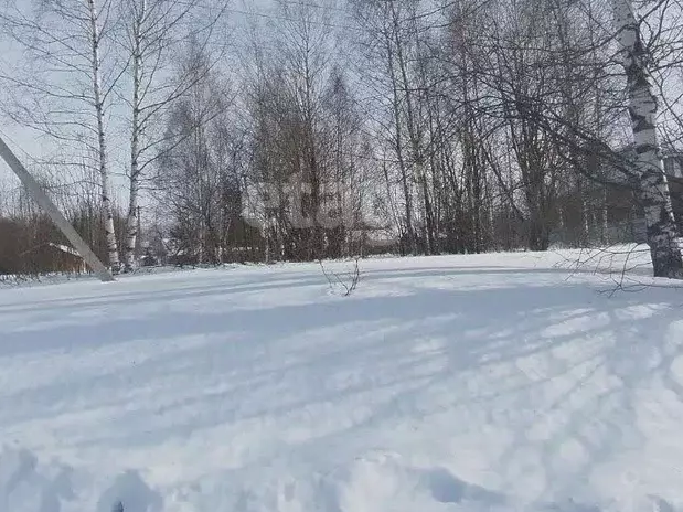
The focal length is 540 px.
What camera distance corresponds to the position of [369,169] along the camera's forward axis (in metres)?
18.7

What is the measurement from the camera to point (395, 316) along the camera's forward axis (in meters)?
4.21

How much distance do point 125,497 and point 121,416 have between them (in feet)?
2.10

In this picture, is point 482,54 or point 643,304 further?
point 482,54

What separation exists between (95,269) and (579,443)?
26.1 ft

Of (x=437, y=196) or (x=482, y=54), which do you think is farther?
(x=437, y=196)

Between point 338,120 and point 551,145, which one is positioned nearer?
point 551,145

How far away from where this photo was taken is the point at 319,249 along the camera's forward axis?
672 inches

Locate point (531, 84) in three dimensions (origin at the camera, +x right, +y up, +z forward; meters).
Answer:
(2.13, 1.94, 5.94)

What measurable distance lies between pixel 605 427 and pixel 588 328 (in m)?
1.14

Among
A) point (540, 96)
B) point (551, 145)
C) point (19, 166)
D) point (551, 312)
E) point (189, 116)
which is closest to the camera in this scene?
point (551, 312)

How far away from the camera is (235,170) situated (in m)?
21.3

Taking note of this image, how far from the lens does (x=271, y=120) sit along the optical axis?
61.4 feet

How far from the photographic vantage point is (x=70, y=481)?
2514mm

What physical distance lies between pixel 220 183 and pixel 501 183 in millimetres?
11179

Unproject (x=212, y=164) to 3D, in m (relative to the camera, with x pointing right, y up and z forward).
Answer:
(-5.28, 3.76, 21.75)

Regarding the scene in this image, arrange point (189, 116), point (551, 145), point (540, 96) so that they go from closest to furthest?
point (540, 96)
point (551, 145)
point (189, 116)

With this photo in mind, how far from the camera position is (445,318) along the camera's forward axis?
13.7 feet

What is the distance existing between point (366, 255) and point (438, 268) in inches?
434

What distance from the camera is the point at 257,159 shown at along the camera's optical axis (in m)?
19.7

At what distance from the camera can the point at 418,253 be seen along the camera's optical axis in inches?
691

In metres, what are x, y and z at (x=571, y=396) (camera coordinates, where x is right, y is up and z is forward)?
(1.35, -0.82, 3.30)

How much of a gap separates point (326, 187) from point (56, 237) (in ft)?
36.2
